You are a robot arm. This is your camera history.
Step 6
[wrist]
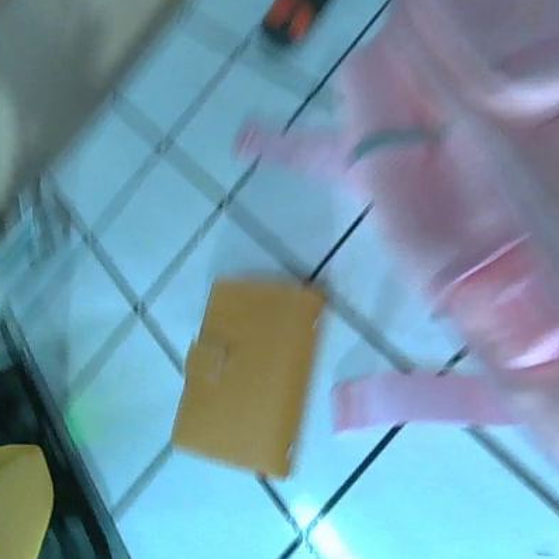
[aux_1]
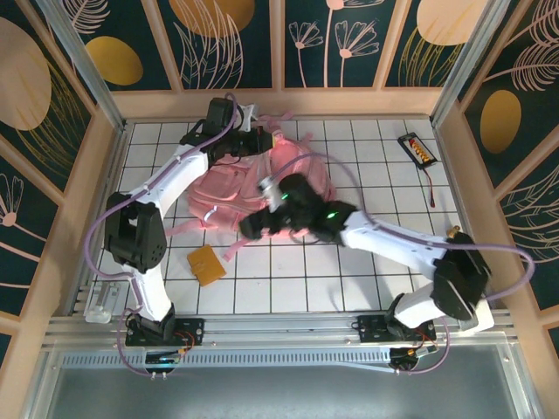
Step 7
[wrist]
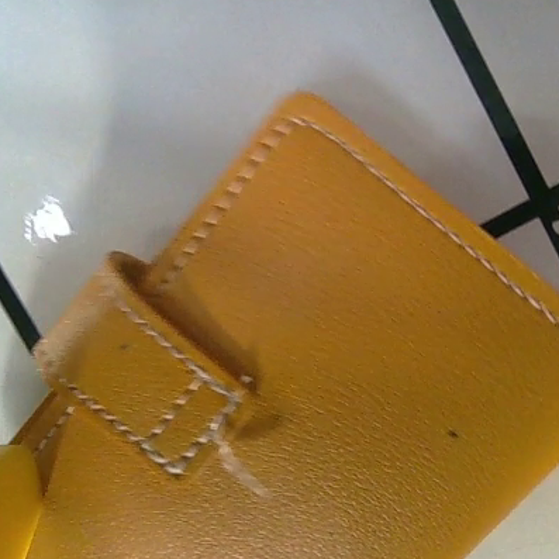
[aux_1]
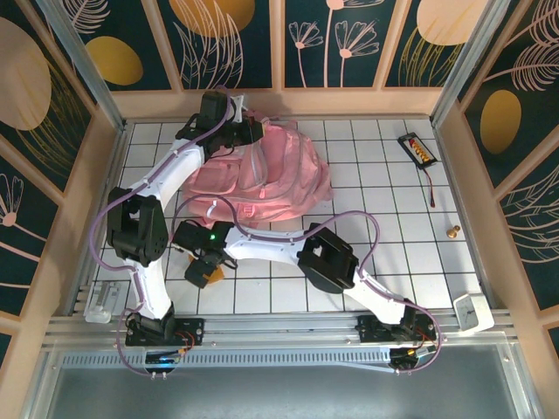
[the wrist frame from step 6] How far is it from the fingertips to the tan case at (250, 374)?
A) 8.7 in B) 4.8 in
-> A
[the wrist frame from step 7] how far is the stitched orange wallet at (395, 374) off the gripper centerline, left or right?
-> right by 0.5 in
